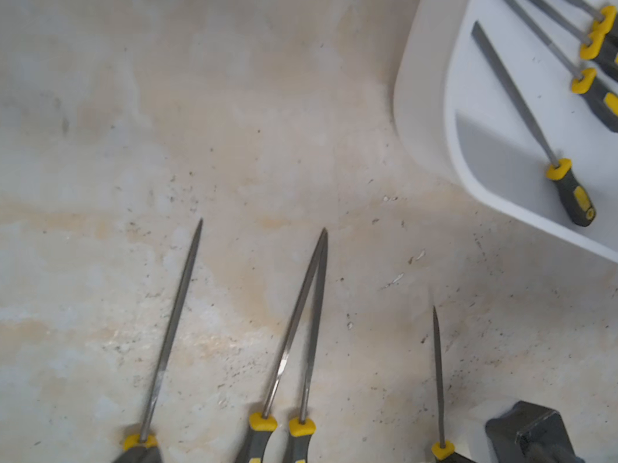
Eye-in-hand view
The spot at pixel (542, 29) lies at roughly 238 mm from the camera.
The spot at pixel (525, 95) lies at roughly 250 mm from the camera.
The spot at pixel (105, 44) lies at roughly 167 mm from the camera.
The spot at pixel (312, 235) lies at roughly 224 mm from the camera.
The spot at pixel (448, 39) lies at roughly 163 mm from the camera.
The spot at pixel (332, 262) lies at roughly 233 mm from the camera.
